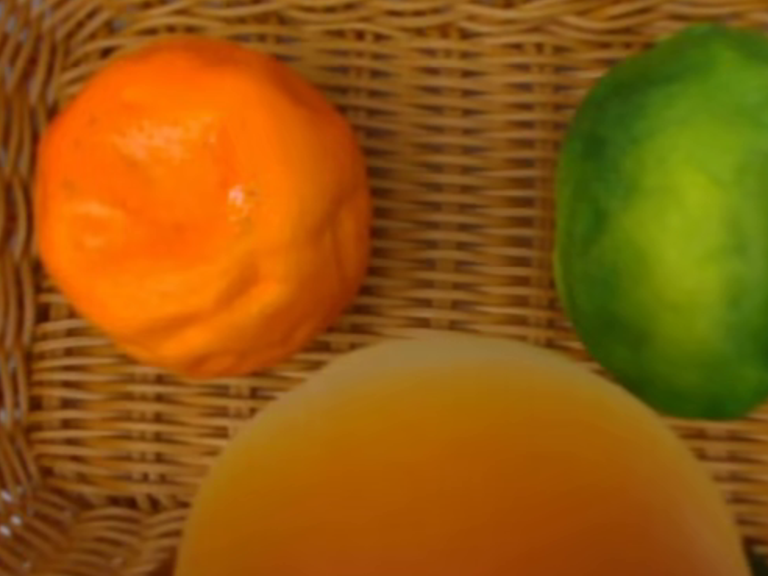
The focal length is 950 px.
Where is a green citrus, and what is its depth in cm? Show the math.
Location: (711, 219)
Edges: (713, 25), (713, 419)
Size in the image = 419 - 25 = 394 px
True size ~ 8.3 cm
Depth = focal length * true size / size in the image = 950 * 8.3 / 394 = 20.0 cm
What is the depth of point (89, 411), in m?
0.241
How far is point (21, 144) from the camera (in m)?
0.236
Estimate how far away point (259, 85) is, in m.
0.192
